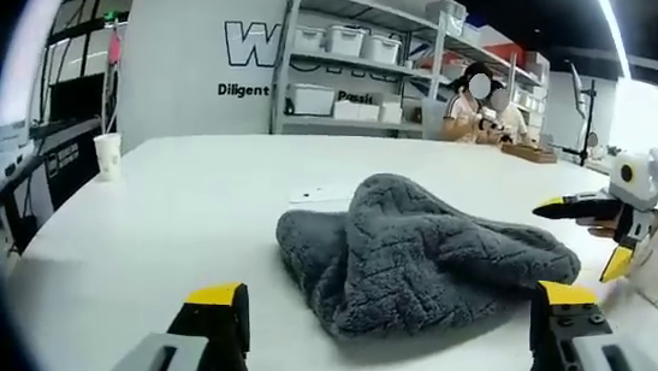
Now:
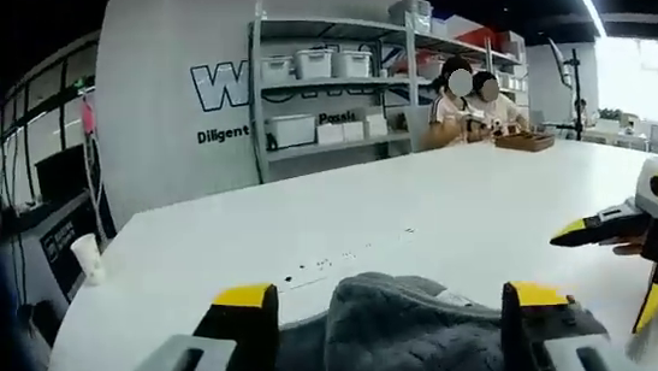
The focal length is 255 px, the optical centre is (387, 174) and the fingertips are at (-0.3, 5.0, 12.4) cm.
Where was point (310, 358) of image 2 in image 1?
[329, 235]
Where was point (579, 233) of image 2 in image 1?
[557, 206]
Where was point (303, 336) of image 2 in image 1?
[321, 221]
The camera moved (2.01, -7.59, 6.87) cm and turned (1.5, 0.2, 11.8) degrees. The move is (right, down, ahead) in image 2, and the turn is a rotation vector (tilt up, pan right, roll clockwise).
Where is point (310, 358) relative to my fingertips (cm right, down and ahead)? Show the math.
Same point in image 1: (329, 235)
Lens distortion: too large to triangulate
Estimated depth: about 16.1 cm
Right of the camera: about -6.2 cm
Down from the camera: about 14.9 cm
Offset = (right, down, depth) - fingertips = (-6.2, 14.9, 16.1) - (-0.3, 5.0, 12.4) = (-5.9, 9.9, 3.7) cm
Is that point where the fingertips would close? no
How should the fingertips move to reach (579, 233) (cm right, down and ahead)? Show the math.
Same point in image 1: (557, 206)
Lens distortion: too large to triangulate
Estimated depth: about 22.9 cm
Right of the camera: about 22.4 cm
Down from the camera: about 6.8 cm
Offset = (right, down, depth) - fingertips = (22.4, 6.8, 22.9) - (-0.3, 5.0, 12.4) = (22.7, 1.8, 10.5) cm
Is that point where the fingertips would close? no
